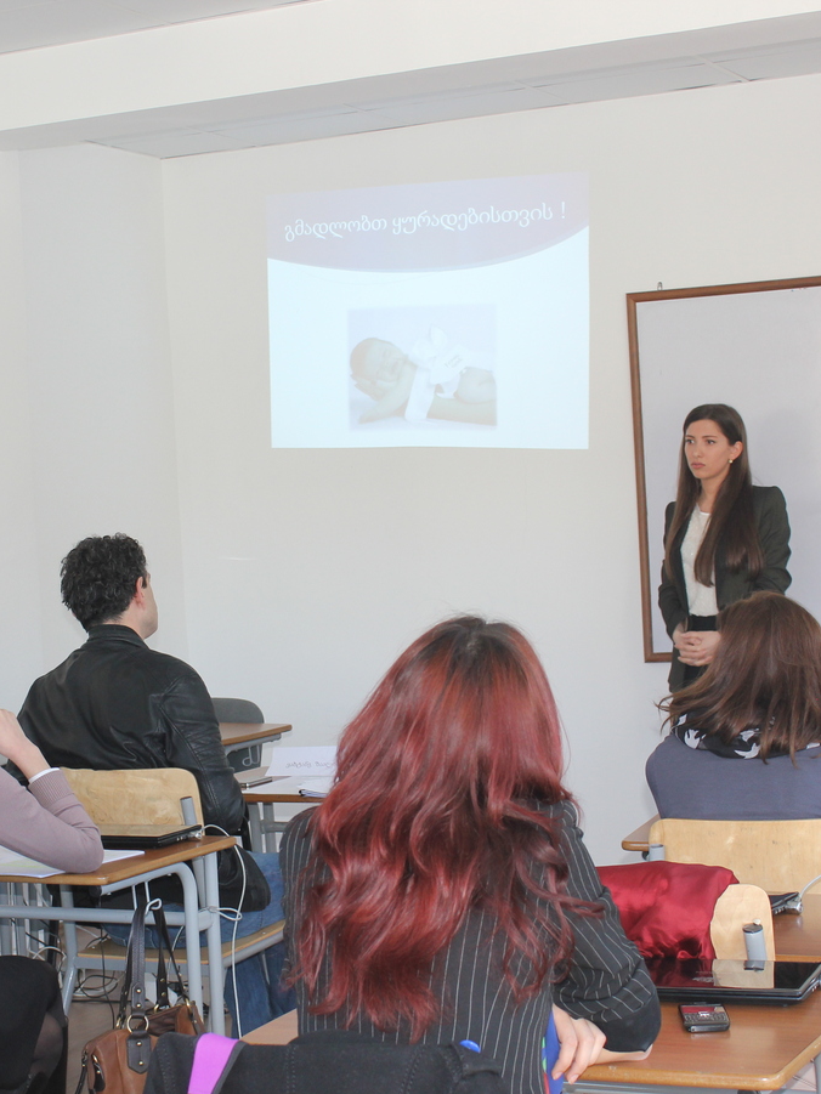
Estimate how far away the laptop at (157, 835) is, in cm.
326.2
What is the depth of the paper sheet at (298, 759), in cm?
431.2
